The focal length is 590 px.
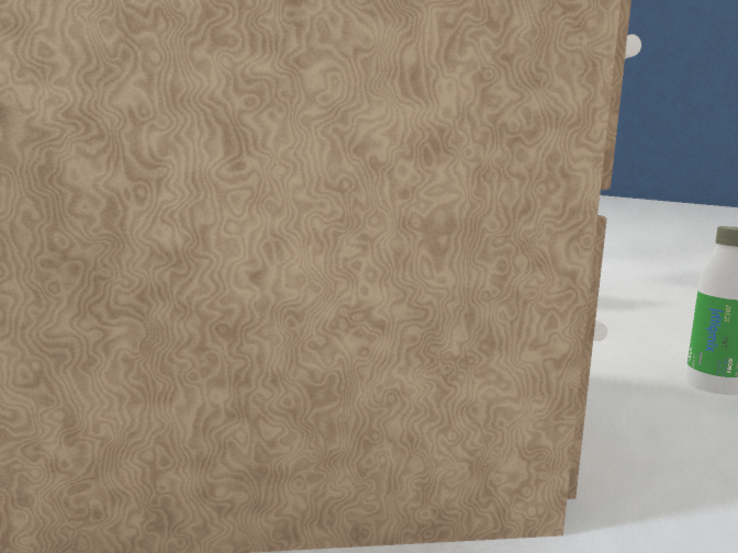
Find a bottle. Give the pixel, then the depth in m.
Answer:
[725, 314], 0.450 m

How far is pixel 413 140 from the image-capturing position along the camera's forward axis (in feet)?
0.782

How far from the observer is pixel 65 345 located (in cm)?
24.5

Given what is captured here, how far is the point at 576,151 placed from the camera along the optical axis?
245mm

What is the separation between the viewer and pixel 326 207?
0.241 metres

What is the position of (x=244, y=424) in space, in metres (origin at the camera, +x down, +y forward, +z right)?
(0.064, 0.258, -0.054)

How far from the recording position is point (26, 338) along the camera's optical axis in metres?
0.243

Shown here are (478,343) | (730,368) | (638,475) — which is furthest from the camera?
(730,368)

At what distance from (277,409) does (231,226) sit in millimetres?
81

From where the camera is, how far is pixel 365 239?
0.245m

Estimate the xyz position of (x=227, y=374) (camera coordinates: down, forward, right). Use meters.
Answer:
(0.041, 0.253, -0.059)

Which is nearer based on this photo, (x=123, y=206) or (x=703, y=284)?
(x=123, y=206)

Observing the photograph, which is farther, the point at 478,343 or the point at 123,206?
the point at 478,343

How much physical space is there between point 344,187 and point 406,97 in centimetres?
4.4

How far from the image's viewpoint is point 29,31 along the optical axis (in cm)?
22.0

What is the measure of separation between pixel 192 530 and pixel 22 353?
0.104 metres

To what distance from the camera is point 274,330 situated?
0.821 feet

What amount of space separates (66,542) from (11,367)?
0.268 feet
